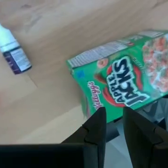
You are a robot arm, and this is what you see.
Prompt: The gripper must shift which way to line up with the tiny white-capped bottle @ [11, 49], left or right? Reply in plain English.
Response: Pretty sure it's left.

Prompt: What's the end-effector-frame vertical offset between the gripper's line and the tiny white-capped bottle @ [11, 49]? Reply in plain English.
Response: You need 4.0cm up.

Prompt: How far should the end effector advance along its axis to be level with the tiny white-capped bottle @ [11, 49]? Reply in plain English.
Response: Looks like 4.5cm.

